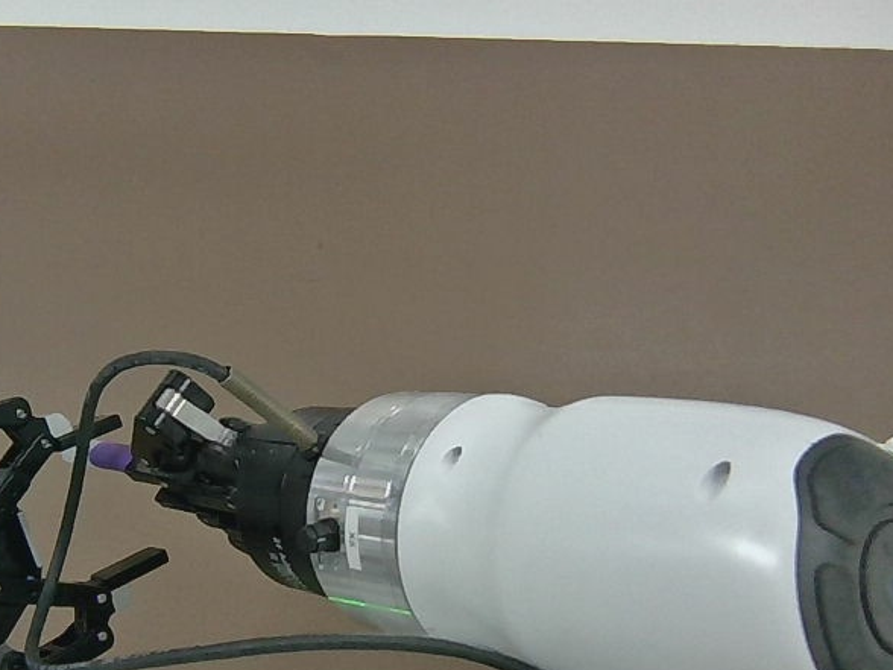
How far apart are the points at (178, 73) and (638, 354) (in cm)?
47.6
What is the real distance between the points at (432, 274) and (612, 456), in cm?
64.4
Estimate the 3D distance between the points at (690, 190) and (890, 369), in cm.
23.0
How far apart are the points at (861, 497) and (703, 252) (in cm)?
72.0
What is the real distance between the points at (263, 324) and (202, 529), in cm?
18.3
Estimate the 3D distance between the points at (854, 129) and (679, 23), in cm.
18.3
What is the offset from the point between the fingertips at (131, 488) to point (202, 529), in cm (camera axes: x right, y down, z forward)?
0.5, 4.9, 30.4
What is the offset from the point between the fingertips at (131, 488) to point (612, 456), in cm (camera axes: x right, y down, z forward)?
17.9, -2.2, -28.7
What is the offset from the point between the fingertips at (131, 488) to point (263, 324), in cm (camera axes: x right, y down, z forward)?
5.4, -12.5, 33.1
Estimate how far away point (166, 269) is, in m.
0.90
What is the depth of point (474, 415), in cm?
33.0
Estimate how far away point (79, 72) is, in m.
0.93
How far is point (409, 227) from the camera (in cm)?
91.9
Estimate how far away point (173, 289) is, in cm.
89.6
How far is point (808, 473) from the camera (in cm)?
24.8
